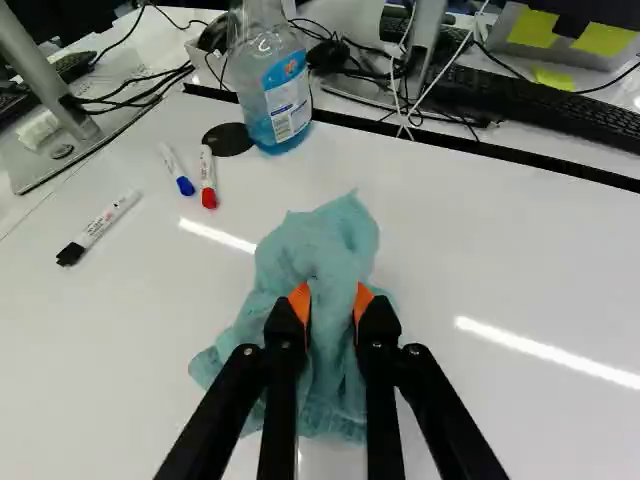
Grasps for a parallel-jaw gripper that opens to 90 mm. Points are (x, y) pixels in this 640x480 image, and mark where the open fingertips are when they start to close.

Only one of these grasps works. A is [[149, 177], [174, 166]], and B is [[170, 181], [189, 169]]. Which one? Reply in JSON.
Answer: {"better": "B", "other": "finger_hits_object"}

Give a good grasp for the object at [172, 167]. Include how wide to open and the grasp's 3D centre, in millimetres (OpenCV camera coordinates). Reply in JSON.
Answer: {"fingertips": [[163, 174], [188, 164]], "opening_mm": 37, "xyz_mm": [-230, -121, 357]}

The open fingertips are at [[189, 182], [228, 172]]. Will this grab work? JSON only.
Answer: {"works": false, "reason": "blocked"}

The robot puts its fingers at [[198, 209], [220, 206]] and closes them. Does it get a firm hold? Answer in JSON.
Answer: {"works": false, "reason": "off_balance"}

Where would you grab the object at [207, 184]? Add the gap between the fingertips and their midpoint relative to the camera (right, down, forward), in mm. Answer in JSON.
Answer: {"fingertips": [[196, 179], [222, 174]], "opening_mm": 36, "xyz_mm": [-174, -105, 347]}

